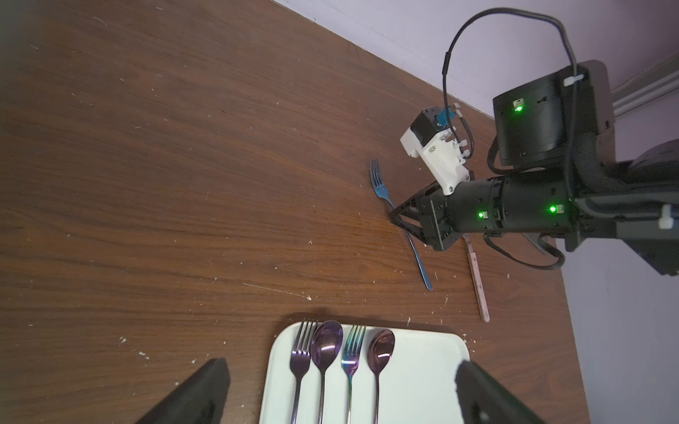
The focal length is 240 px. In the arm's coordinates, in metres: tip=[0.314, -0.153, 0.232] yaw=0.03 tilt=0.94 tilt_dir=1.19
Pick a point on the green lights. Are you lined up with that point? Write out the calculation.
Green lights: pixel (518, 108)
Going straight down, the gripper lands at: (250, 336)
Offset right in the image ≈ 0.166 m
Offset up in the image ≈ 0.177 m
Image right, in the arm's axes = (cos(yaw), sin(yaw)) = (cos(0.03), sin(0.03)) = (1.000, 0.030)
Image up, in the arm's axes = (-sin(yaw), cos(yaw)) = (-0.030, 1.000)
Move = offset right × image right + offset up × image up = 0.166 × (1.000, 0.030) + 0.177 × (-0.030, 1.000) = (0.161, 0.182) m
New position = tip + move = (0.314, -0.153) + (0.161, 0.182) = (0.475, 0.029) m
Distance to move = √(0.161² + 0.182²) = 0.243 m
Lined up (within 0.02 m)? 0.243 ≥ 0.02, so no
